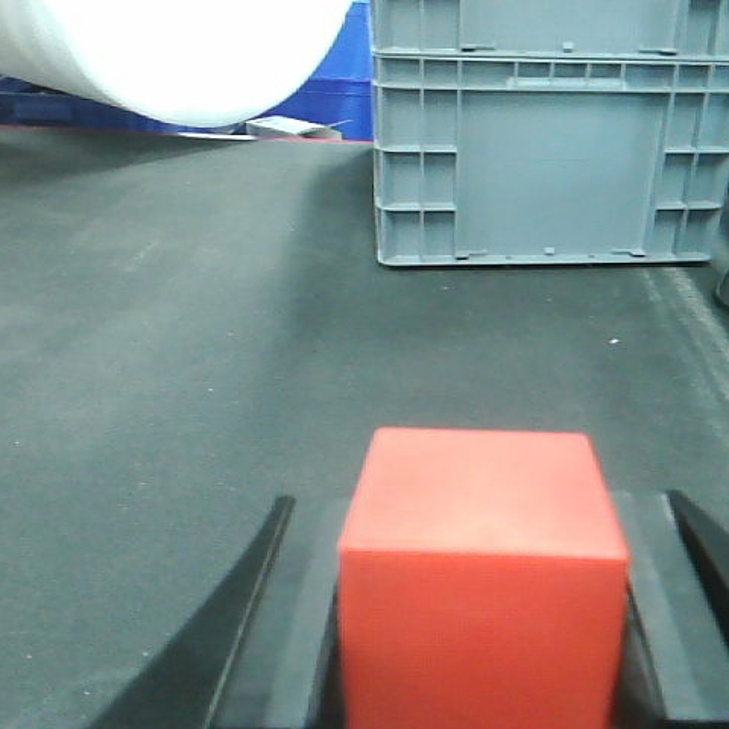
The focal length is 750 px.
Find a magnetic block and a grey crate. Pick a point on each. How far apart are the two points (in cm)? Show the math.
Magnetic block: at (485, 585), depth: about 9.2 cm
Grey crate: at (720, 29), depth: about 76.5 cm
Offset across the image: about 42.5 cm
Depth offset = 76.5 - 9.2 = 67.3 cm
Distance = sqrt(offset across the image^2 + depth offset^2) = sqrt(42.5^2 + 67.3^2) = 79.6 cm
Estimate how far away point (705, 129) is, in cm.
80.2
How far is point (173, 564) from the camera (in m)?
0.434
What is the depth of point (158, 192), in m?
1.044
